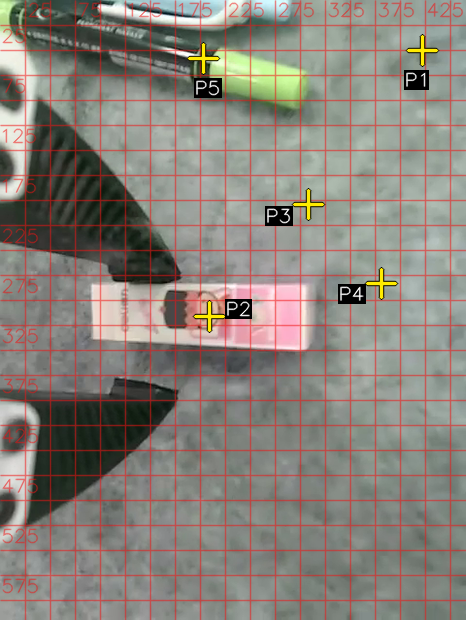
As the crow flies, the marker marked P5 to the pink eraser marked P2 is 7.2 cm.
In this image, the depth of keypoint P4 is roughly 11.2 cm.
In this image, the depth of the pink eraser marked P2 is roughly 11.3 cm.
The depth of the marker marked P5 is 12.3 cm.
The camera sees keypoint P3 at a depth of 11.8 cm.
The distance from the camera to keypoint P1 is 10.7 cm.
